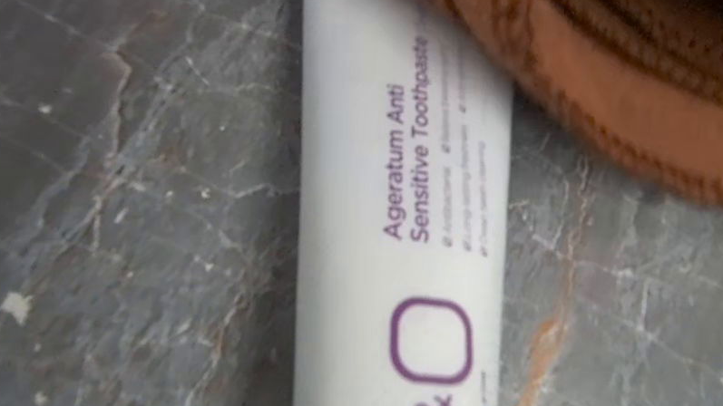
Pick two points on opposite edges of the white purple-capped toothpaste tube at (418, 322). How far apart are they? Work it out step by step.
Real size ≈ 3.1 cm
Edge pixels: (298, 320), (500, 325)
Size in the image = sqrt((500 - 298)^2 + (325 - 320)^2) = 202 px
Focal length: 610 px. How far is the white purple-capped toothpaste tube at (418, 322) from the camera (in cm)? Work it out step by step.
Depth = focal length * real size / size in the image = 610 * 3.1 / 202 = 9.4 cm
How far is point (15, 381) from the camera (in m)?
0.096
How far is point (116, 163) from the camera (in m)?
0.108
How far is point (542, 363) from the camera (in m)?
0.119
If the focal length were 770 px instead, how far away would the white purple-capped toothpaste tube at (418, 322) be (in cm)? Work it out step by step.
Depth = focal length * real size / size in the image = 770 * 3.1 / 202 = 11.8 cm
